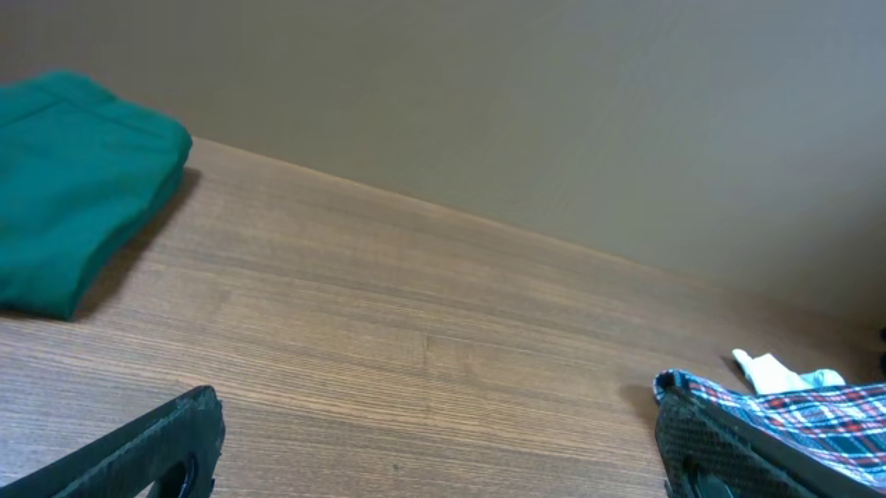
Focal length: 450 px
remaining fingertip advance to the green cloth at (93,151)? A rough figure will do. Around 0.29 m forward.
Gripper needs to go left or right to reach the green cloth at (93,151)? For the green cloth at (93,151), it's left.
